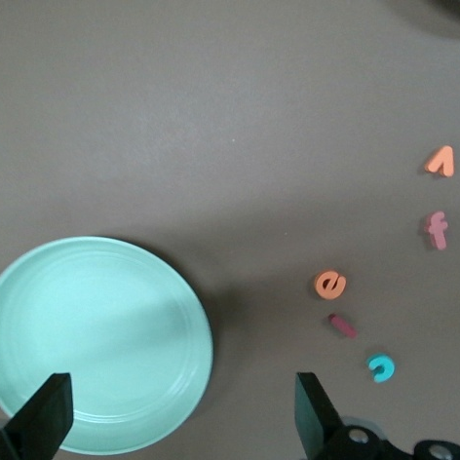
> L/R offset to the round pale green plate at pixel (94, 309) from the tips? Answer in mm.
91 mm to the left
> would 400 mm of forward travel leave the gripper short of the round pale green plate at pixel (94, 309)
no
